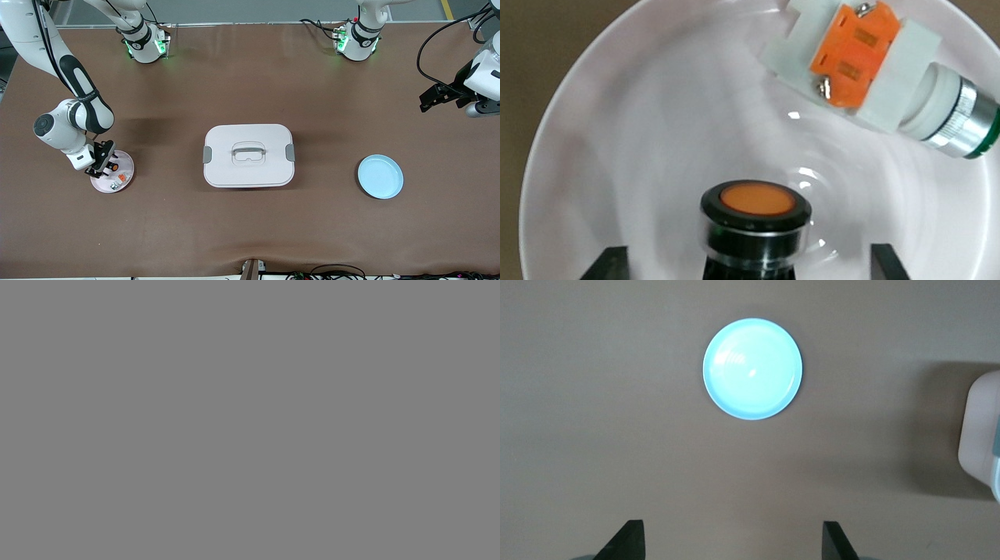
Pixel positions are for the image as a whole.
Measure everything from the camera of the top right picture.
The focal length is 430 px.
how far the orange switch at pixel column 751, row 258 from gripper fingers approx 0.047 meters
